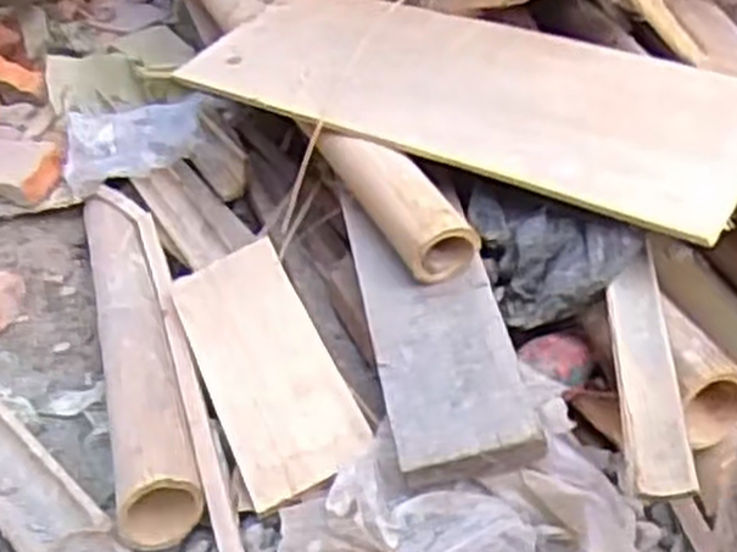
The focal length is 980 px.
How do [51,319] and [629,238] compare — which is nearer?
[629,238]

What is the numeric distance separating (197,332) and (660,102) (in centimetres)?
49.2

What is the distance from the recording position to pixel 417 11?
3.440 feet

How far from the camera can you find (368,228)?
0.895 meters

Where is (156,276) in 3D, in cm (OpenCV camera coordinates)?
(-23.0, 0.0, 104.7)

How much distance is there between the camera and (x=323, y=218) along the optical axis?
1.028 metres

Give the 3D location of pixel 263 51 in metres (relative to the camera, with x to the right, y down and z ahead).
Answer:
(-0.111, -0.237, 1.031)

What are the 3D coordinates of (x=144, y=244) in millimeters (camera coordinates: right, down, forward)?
(-259, -37, 1119)

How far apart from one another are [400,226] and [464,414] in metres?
0.196

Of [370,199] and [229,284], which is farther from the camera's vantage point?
[229,284]

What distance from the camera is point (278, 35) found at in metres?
1.064

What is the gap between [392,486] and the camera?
0.797m

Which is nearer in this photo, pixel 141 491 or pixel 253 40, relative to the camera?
pixel 141 491

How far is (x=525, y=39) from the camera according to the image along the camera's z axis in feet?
3.365

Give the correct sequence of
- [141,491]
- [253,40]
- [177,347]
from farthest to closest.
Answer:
[253,40] > [177,347] > [141,491]

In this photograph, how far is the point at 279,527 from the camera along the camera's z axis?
82.0cm

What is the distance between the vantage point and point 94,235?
118.5 centimetres

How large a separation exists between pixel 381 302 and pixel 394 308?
1.5 cm

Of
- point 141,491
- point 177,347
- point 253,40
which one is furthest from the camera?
point 253,40

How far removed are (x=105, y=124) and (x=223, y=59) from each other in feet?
1.024

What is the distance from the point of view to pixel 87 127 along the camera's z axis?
4.194ft

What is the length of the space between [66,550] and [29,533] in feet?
0.175

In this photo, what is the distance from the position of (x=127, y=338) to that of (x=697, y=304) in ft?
1.739
